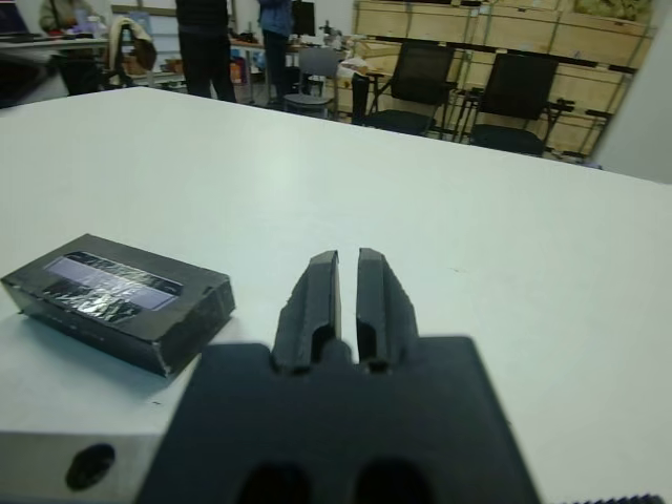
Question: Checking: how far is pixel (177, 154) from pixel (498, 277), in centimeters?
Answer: 41.4

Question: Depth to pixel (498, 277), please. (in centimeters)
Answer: 24.7

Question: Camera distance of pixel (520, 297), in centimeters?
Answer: 23.0

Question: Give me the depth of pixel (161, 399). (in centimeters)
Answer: 14.4

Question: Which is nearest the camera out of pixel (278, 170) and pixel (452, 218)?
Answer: pixel (452, 218)

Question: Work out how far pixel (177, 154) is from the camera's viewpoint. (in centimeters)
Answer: 41.3

